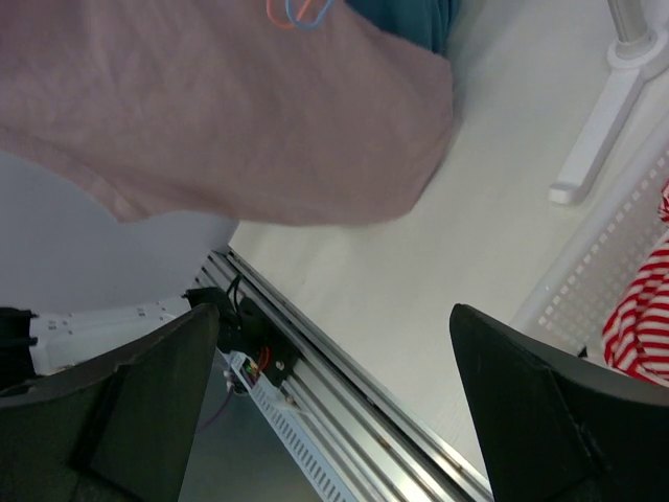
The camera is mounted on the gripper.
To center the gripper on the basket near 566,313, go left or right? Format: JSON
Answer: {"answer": "right"}
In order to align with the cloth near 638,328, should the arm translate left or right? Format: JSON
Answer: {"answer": "right"}
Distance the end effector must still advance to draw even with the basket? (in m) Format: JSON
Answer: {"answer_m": 0.105}
